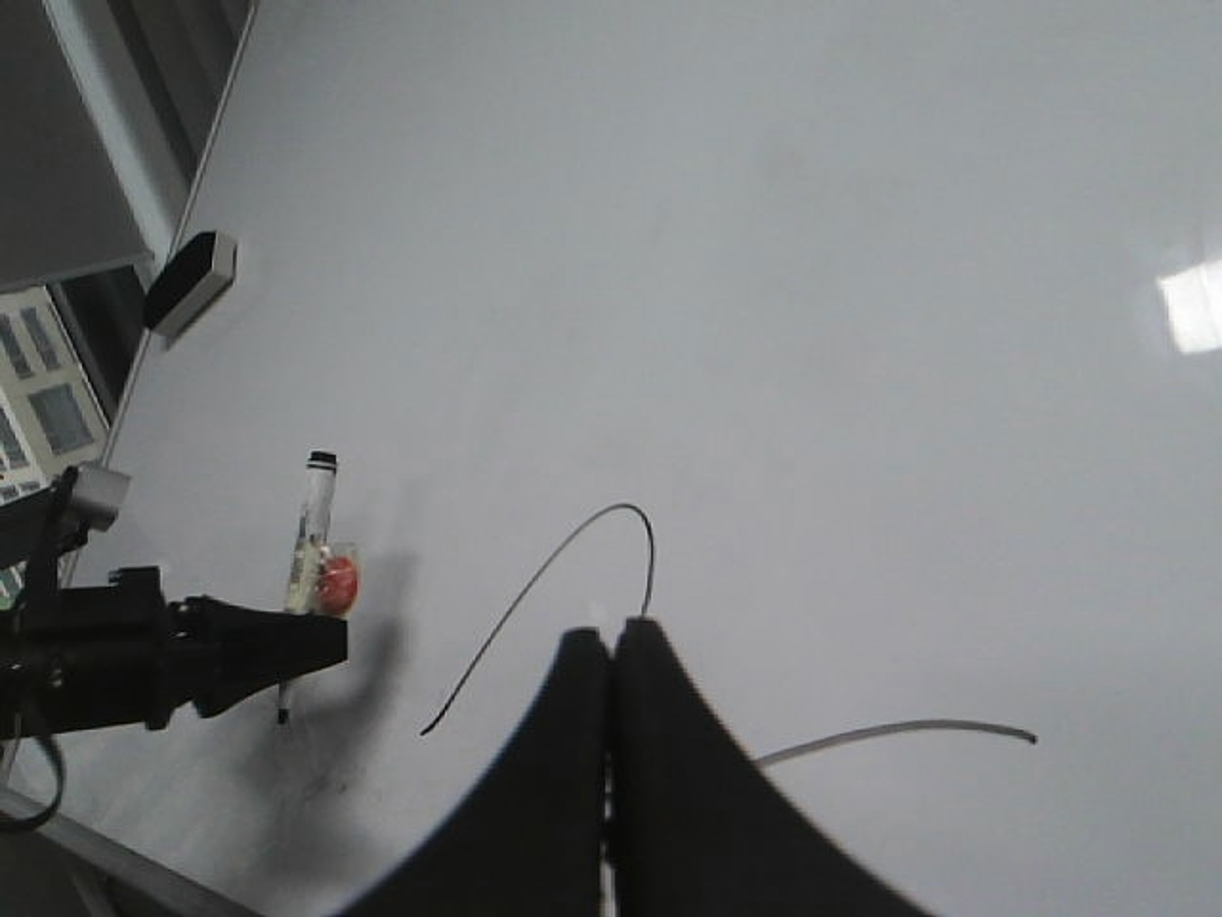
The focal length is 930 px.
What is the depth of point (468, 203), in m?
0.575
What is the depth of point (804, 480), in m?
0.374
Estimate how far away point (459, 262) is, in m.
0.567
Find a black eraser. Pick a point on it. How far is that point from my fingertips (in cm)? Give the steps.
Where the fingertips would meet: pixel (623, 692), depth ~ 11.7 cm
Black eraser: pixel (186, 281), depth ~ 73.5 cm
Forward = object depth - fingertip depth = 73.5 - 11.7 = 61.8 cm
Right of the fingertips ~ -33.8 cm
Down from the fingertips ~ -15.4 cm
Total distance = sqrt(forward**2 + right**2 + down**2) = sqrt(61.8**2 + (-33.8)**2 + (-15.4)**2) = 72.1 cm
